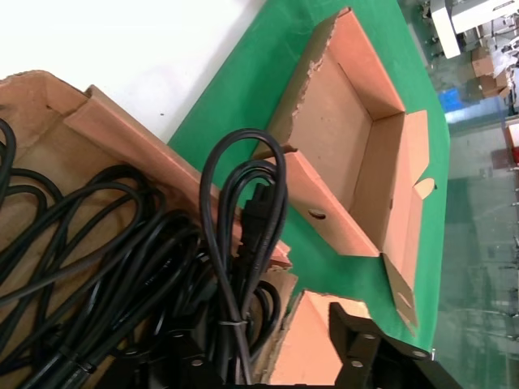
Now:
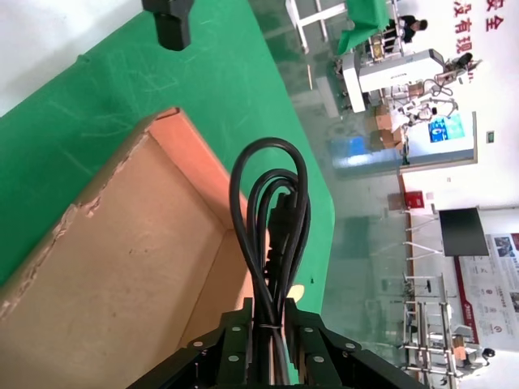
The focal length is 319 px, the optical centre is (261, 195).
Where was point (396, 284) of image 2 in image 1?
[506, 249]
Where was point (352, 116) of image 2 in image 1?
[442, 66]
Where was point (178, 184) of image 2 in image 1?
[341, 77]
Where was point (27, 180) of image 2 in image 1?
[272, 55]
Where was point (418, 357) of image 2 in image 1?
out of view
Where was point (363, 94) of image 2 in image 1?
[458, 35]
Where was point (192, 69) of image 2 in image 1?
out of view
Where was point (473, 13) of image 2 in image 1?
out of view
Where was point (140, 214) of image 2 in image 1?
[323, 93]
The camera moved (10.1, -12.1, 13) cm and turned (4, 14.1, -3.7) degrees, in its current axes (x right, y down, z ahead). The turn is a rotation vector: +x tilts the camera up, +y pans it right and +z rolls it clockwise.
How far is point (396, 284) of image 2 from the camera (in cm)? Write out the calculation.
In image 1: (506, 249)
Lens distortion: small
Corrected for the turn = (506, 249) rotated by (-4, -14.1, 3.7) degrees = (398, 275)
Disparity in y = 275 - 284 = -9 px, too small to triangulate
Depth by eye ≈ 556.9 cm
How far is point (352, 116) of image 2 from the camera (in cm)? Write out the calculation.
In image 1: (442, 66)
Lens distortion: small
Corrected for the turn = (442, 66) rotated by (-4, -14.1, 3.7) degrees = (353, 111)
Disparity in y = 111 - 116 = -5 px, too small to triangulate
Depth by eye ≈ 465.9 cm
